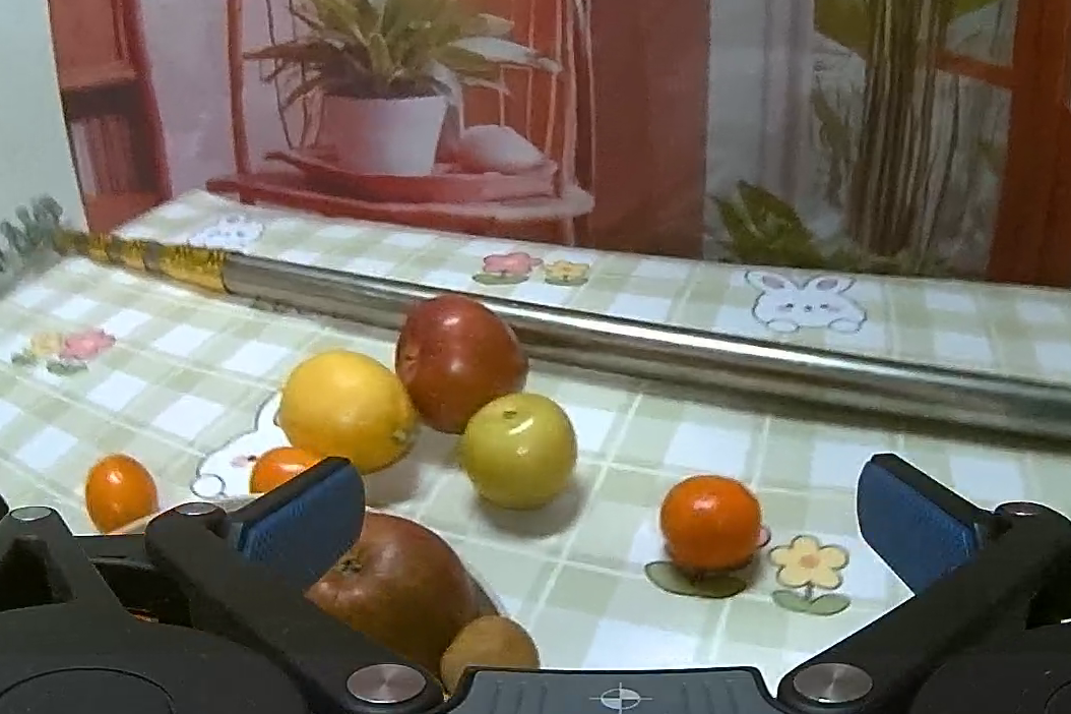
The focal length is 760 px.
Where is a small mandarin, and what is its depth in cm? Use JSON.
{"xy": [709, 523], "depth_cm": 26.4}
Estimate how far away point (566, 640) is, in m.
0.25
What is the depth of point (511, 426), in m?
0.30
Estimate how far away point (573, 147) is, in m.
0.73
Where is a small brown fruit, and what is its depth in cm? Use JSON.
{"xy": [488, 649], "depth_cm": 18.8}
